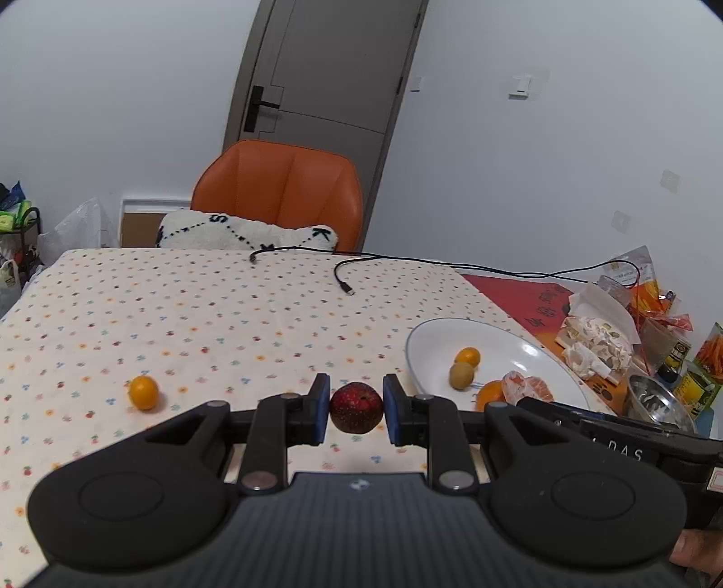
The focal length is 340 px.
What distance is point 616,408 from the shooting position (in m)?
0.350

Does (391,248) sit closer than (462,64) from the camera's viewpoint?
No

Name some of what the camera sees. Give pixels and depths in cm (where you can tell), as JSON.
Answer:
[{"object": "plate", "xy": [533, 344]}, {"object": "tablecloth", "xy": [204, 316], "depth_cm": 32.7}]

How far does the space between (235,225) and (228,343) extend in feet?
1.883

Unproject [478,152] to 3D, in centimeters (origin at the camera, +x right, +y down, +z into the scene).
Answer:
(46.6, -59.0, 117.1)

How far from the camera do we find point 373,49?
4.607 feet

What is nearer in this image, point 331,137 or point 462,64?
point 462,64

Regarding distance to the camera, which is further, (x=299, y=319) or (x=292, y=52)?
(x=292, y=52)

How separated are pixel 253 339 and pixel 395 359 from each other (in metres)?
0.146

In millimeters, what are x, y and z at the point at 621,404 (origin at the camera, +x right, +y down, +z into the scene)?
(376, 147, 360)

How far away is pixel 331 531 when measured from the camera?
46 millimetres

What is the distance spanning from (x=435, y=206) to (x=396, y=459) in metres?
1.341

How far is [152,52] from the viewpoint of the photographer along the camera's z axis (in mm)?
993

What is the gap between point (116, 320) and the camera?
27.7cm

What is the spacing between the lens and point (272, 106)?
1381mm

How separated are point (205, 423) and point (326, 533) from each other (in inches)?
2.08

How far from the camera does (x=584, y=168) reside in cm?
78.3

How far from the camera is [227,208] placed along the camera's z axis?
2.782ft
